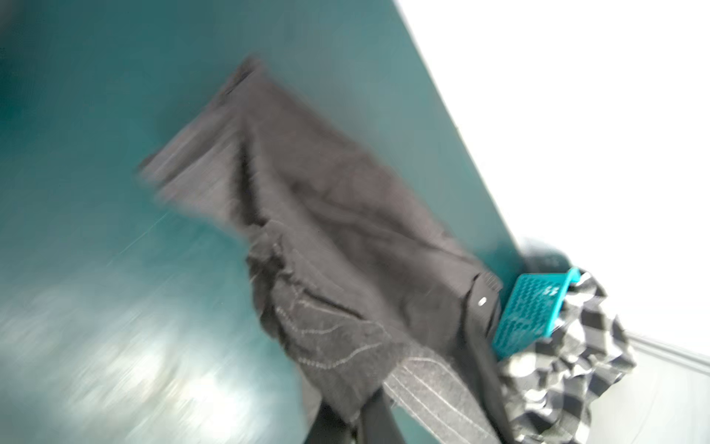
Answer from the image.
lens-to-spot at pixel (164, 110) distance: 8.5 in
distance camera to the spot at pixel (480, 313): 19.8 in
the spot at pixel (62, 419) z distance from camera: 7.7 in
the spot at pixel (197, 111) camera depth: 9.0 in
